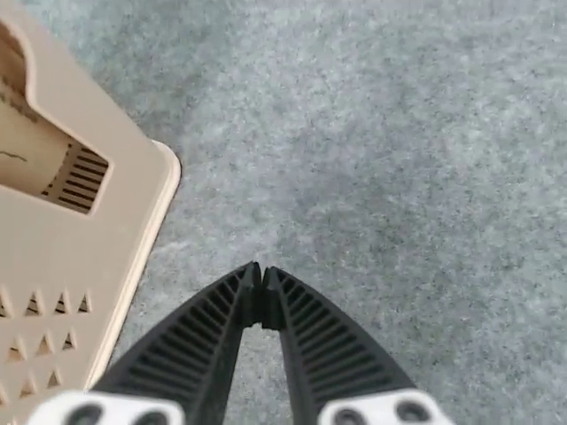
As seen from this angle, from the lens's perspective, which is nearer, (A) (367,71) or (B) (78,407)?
(B) (78,407)

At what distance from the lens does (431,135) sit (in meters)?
0.20

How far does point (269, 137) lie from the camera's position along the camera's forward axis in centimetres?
21.2

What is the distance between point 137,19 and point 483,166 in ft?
0.69

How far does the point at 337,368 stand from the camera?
87 mm

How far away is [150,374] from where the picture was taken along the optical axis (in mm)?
83

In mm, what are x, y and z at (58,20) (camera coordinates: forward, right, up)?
(242, -142, 117)

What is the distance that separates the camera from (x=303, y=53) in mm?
222

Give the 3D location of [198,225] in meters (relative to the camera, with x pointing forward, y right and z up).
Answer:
(0.205, -0.049, -0.006)

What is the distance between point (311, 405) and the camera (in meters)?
0.08

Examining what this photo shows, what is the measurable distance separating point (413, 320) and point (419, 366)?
0.78 inches

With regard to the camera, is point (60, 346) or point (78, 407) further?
point (60, 346)

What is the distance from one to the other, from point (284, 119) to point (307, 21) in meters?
0.06

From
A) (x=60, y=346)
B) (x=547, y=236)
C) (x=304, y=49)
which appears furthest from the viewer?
(x=304, y=49)

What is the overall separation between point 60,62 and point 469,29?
19.8cm

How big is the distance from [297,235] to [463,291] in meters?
0.08

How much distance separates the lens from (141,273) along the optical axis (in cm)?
20.0

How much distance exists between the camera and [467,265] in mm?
189

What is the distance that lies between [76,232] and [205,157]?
8.3cm

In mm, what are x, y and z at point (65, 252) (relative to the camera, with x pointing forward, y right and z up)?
(143, -81, -14)

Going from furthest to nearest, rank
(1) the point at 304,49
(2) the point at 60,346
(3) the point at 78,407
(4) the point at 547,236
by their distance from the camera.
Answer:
(1) the point at 304,49 → (4) the point at 547,236 → (2) the point at 60,346 → (3) the point at 78,407

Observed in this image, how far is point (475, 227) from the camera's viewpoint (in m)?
0.19

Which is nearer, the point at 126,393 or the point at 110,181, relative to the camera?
the point at 126,393
